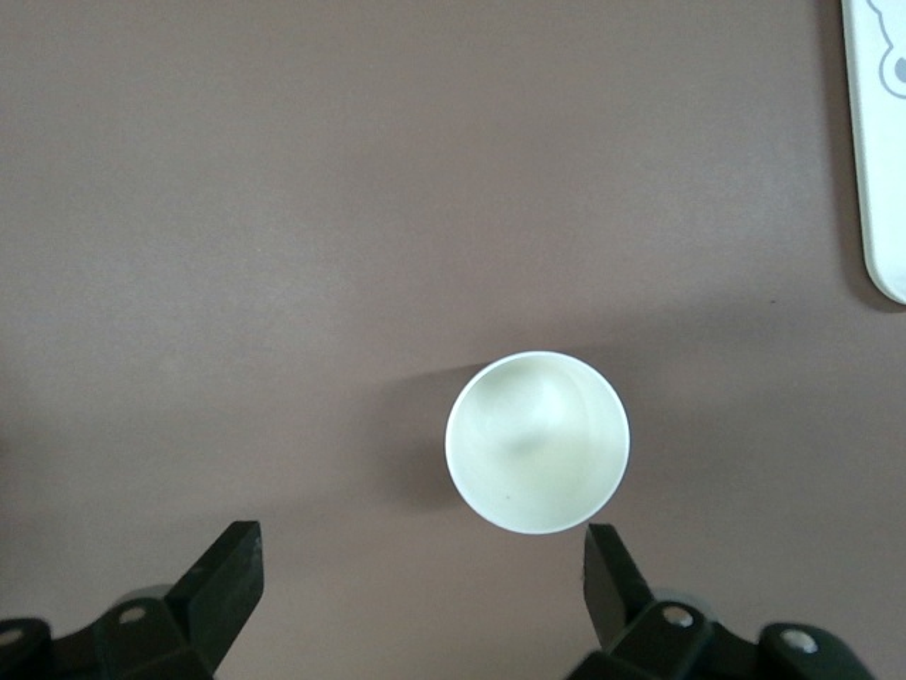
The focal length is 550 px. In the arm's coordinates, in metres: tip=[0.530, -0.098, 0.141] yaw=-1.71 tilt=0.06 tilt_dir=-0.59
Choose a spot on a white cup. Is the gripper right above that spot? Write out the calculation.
White cup: at (535, 425)
Where the gripper would land: (432, 448)
Gap right in the image ≈ 0.059 m
Gap up in the image ≈ 0.011 m
Image right, in the arm's axes = (cos(yaw), sin(yaw)) = (cos(-1.71), sin(-1.71)) = (-0.139, -0.990)
Image up, in the arm's axes = (-sin(yaw), cos(yaw)) = (0.990, -0.139)
Move = gap right · image right + gap up · image up = 0.059 · (-0.139, -0.990) + 0.011 · (0.990, -0.139) = (0.003, -0.060) m
Target = tip + move = (0.530, -0.098) + (0.003, -0.060) = (0.533, -0.158) m
Distance to move = √(0.003² + (-0.060)²) = 0.060 m
Lined up (within 0.02 m)? 0.060 ≥ 0.02, so no
